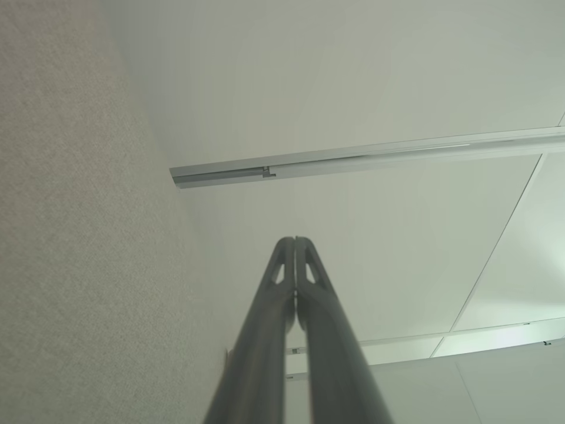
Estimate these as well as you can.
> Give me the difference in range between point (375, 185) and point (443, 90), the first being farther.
16.2 cm
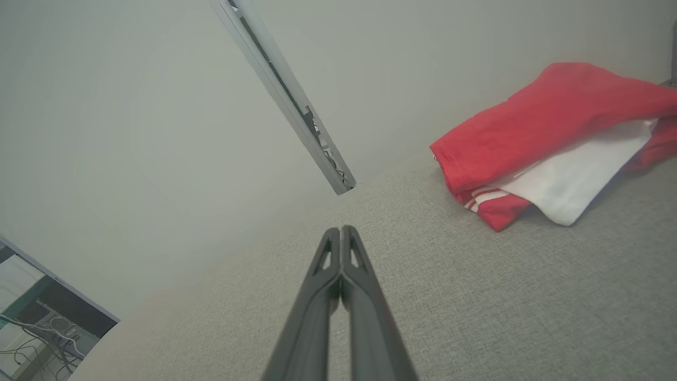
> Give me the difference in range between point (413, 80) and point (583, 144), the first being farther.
43.3 cm
